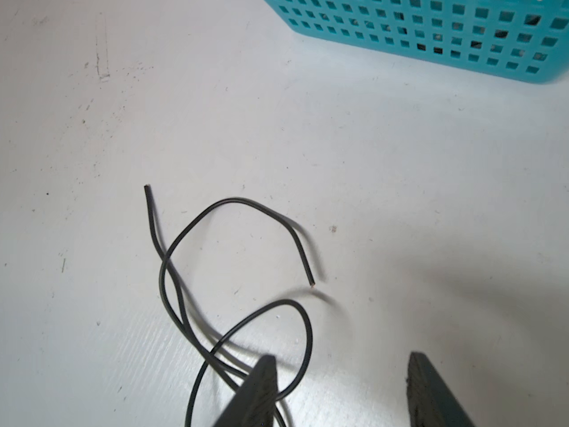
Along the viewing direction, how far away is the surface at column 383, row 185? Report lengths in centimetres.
18.1 centimetres
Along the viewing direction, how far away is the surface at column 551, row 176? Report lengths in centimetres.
14.3 centimetres
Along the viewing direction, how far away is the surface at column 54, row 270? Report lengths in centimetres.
27.2 centimetres
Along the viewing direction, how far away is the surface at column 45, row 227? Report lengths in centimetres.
28.9 centimetres
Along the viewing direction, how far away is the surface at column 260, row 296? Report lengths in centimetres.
19.7 centimetres
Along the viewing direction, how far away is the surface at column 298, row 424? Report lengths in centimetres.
16.9 centimetres
